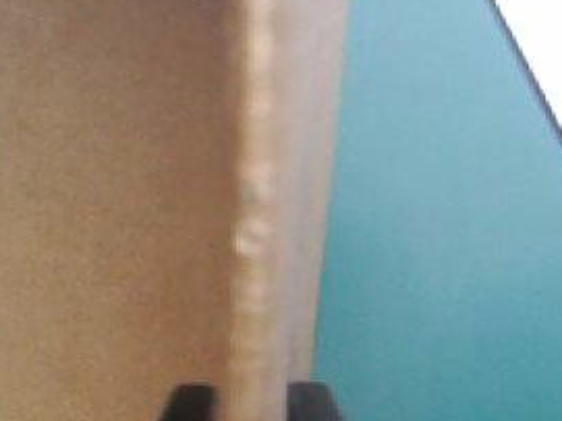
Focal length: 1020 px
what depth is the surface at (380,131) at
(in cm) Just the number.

28

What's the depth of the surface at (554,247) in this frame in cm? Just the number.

29

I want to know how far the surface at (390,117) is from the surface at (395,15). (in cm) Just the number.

3

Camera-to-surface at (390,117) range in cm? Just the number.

28

